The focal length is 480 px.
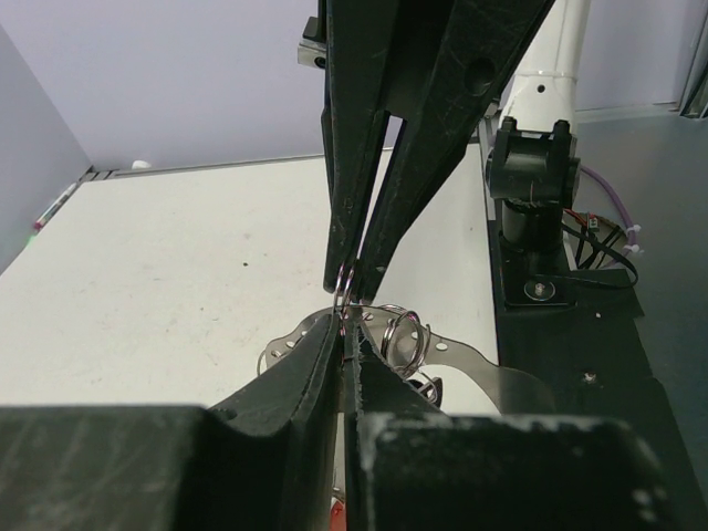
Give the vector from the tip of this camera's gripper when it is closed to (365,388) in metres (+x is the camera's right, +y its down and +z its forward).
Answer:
(0.005, 0.004, -0.062)

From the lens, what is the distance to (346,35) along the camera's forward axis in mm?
125

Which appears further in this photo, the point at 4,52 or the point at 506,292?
the point at 4,52

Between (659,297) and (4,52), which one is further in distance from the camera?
(4,52)

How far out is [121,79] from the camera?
812 mm

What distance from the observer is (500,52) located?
0.398 feet

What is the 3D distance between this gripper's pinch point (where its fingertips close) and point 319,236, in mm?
489

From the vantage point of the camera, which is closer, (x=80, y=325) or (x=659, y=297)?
(x=659, y=297)

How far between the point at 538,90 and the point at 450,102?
342 millimetres

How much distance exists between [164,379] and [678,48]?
2.579ft

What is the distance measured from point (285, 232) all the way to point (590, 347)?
0.397 metres

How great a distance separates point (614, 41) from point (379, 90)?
0.688 metres

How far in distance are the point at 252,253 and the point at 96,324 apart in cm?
20.9

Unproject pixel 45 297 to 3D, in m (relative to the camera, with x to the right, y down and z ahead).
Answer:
(-0.420, 0.043, 0.653)

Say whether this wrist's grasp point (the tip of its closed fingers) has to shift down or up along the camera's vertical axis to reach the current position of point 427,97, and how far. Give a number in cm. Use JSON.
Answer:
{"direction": "up", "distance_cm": 6.4}

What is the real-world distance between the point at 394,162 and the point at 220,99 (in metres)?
0.754

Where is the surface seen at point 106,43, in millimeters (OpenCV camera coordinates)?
(-397, -356, 771)

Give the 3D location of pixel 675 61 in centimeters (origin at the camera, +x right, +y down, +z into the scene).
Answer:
(45.1, -28.6, 66.1)

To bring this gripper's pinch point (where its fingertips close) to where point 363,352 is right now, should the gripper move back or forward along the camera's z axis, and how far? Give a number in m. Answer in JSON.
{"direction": "back", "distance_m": 0.041}

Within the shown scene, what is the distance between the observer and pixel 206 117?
0.840 metres

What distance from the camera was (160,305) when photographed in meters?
0.594

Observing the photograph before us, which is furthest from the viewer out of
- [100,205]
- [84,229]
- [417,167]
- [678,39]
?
[100,205]

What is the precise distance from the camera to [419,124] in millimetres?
133

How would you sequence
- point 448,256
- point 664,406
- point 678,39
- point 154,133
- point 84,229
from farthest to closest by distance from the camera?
point 154,133 → point 84,229 → point 678,39 → point 448,256 → point 664,406

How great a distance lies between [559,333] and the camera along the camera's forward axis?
45.2cm

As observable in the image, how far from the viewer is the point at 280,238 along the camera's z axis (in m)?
0.646

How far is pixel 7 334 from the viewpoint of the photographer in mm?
612
